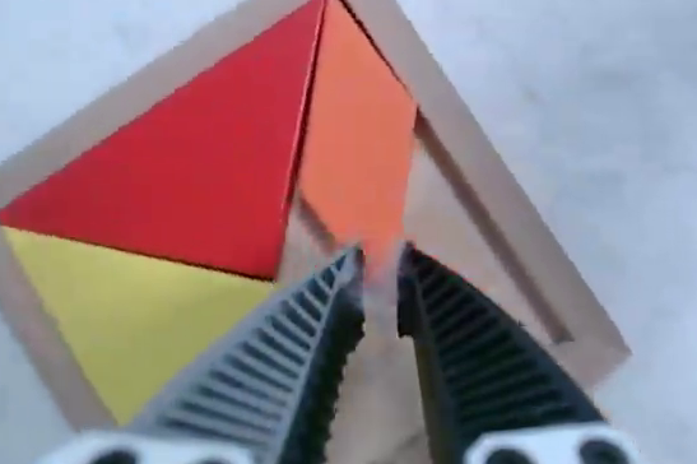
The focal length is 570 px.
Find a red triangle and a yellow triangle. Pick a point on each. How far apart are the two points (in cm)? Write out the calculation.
Red triangle: pixel (187, 185), depth ≈ 13.5 cm
Yellow triangle: pixel (134, 315), depth ≈ 13.4 cm
Gap across the image ≈ 3.2 cm
Depth gap = 13.5 - 13.4 = 0.1 cm
Straight-line distance = √(gap across the image² + depth gap²) = √(3.2² + 0.1²) = 3.2 cm
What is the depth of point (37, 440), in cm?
14.1
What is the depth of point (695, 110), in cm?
14.2
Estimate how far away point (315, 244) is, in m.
0.141
